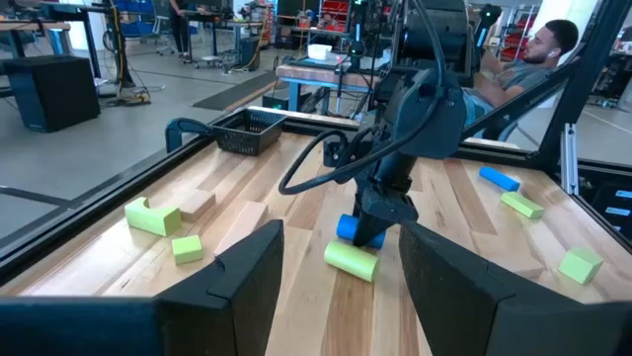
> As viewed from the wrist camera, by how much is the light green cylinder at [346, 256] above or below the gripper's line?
15 cm down.
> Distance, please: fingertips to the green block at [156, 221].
Close to 36 cm.
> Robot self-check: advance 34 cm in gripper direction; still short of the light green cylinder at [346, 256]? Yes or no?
no
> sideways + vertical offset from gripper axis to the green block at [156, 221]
Move the gripper 21 cm left and 13 cm down.
